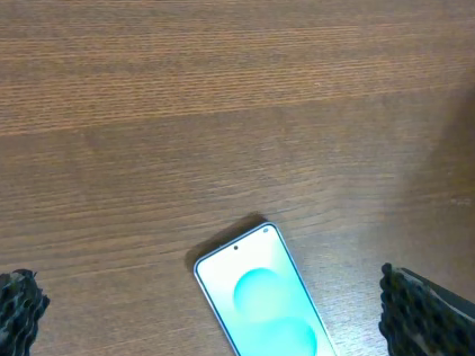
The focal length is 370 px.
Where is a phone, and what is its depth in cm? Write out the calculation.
Location: (248, 273)
Edges: (223, 328), (305, 289)
Size in pixels = √((305 - 223)² + (328 - 289)²) = 91 px
Physical size ≈ 6.9 cm
Depth = focal length · physical size / size in pixels = 370 · 6.9 / 91 = 28.1 cm
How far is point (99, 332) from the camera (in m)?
0.26
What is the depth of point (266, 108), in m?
0.28
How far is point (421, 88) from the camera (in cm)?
31.2
